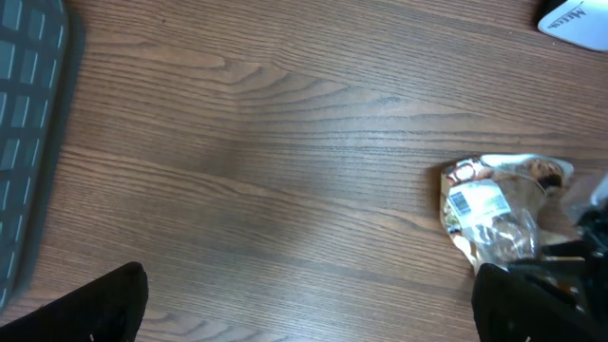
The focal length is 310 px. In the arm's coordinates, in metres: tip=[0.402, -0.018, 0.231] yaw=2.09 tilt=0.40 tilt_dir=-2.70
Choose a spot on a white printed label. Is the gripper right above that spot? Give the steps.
White printed label: at (476, 199)
Where the gripper would land: (297, 190)
Offset right in the picture ≈ 0.177 m
Offset up in the picture ≈ -0.004 m
Picture right, in the arm's axes = (cos(yaw), sin(yaw)) = (cos(2.09), sin(2.09)) = (-0.496, 0.868)
Picture up, in the arm's axes = (-sin(yaw), cos(yaw)) = (-0.868, -0.496)
Move = offset right × picture right + offset up × picture up = 0.177 × (-0.496, 0.868) + (-0.004) × (-0.868, -0.496) = (-0.084, 0.156) m
Goal = tip + move = (0.402, -0.018) + (-0.084, 0.156) = (0.318, 0.138) m
Length of the move = √((-0.084)² + 0.156²) = 0.177 m
Lined up (within 0.02 m)? 0.177 ≥ 0.02, so no
